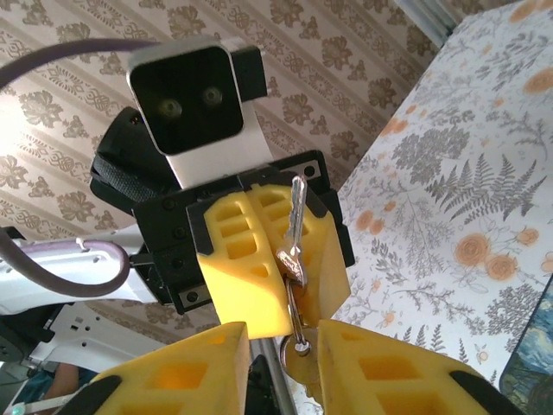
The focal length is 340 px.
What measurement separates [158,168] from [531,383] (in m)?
0.274

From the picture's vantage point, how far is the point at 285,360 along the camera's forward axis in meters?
0.102

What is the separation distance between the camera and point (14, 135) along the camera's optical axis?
626mm

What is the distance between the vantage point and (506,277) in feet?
1.088

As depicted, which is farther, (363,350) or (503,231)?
(503,231)

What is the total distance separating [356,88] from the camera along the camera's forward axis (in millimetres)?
739

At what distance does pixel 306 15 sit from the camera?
0.673 meters

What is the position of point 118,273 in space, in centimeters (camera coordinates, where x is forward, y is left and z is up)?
(26.5, 12.7, -5.2)

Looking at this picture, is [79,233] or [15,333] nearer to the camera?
[15,333]

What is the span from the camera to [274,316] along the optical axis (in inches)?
3.98

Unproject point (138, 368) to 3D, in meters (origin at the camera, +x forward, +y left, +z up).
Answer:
(0.066, 0.028, -0.032)

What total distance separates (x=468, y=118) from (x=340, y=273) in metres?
0.483

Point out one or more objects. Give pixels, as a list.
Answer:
- small ring [298, 319]

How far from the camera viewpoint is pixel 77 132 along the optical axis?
64.7 cm

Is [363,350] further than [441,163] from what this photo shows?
No

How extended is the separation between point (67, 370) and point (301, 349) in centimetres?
69.9

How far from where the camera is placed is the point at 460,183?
44.6 centimetres

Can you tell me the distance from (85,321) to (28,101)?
451 millimetres
